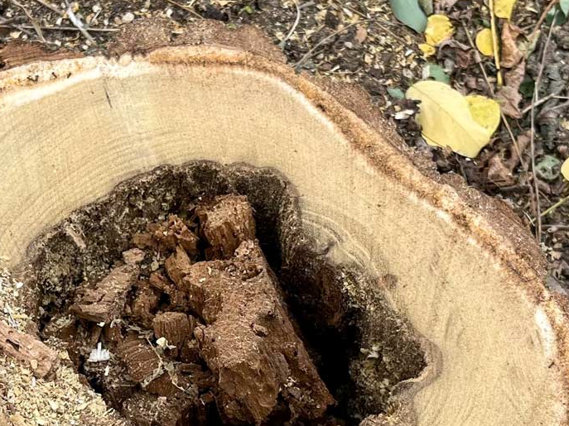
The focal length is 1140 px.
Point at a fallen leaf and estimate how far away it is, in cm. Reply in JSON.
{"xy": [454, 117], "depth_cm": 89.6}
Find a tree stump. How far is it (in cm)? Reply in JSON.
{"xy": [269, 385], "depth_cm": 68.6}
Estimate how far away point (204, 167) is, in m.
0.72
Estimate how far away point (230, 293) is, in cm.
68.7
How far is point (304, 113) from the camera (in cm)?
72.0
